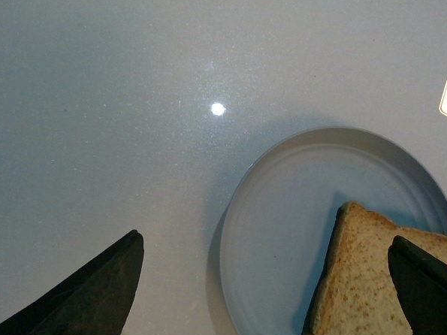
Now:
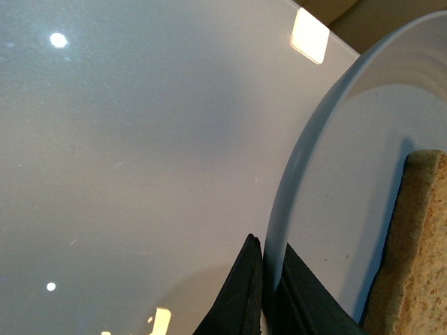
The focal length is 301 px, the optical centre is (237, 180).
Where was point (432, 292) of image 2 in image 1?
moved
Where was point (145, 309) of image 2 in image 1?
out of view
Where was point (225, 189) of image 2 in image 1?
out of view
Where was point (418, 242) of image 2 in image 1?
moved
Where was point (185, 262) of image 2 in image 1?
out of view
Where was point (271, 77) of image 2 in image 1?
out of view
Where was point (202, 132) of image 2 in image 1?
out of view
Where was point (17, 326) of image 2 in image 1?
out of view
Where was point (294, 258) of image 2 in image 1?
on the gripper
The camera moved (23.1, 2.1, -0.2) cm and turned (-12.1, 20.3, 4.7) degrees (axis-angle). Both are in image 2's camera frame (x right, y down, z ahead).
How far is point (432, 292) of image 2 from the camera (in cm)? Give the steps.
In image 1: it moved, so can't triangulate
Depth: about 13.1 cm
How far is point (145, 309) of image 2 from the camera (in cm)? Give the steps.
In image 1: out of view, so can't triangulate
Depth: about 33.8 cm
